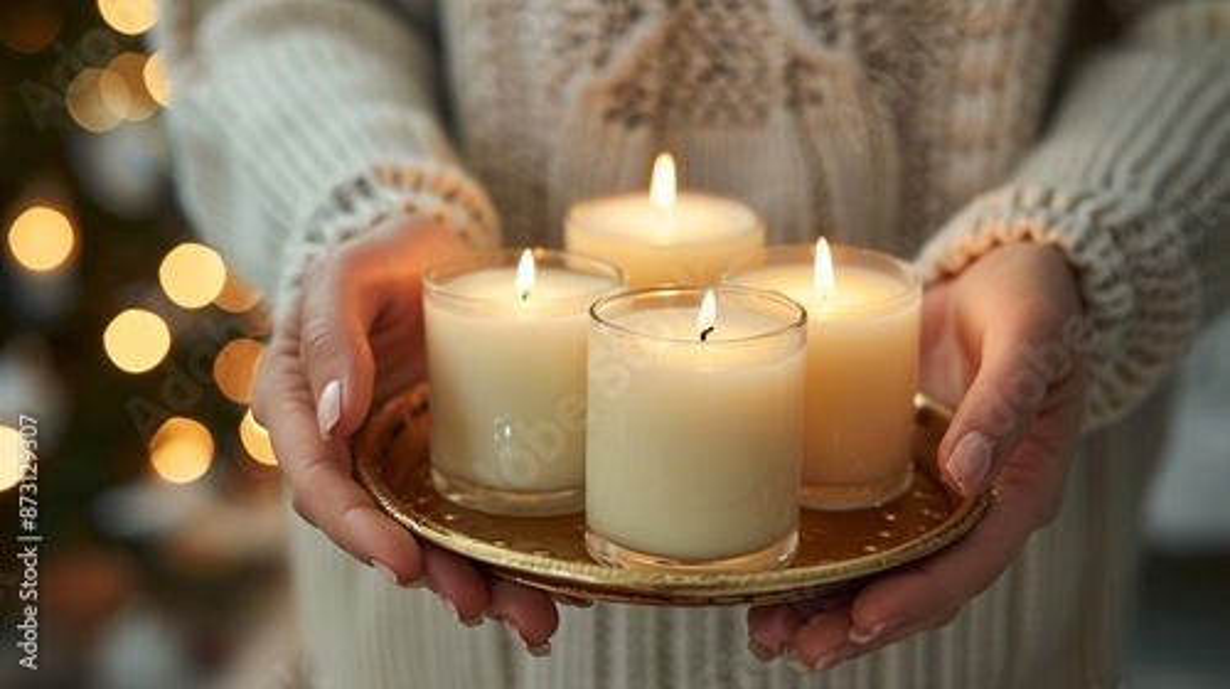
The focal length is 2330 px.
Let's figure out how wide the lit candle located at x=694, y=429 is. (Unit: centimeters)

7.0 cm

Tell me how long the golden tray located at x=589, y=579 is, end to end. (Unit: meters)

0.204 m

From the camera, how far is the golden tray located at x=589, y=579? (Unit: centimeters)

73.2 cm

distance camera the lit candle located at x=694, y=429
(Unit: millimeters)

768 mm

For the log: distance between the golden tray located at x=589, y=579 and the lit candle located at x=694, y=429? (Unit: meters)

0.068 m

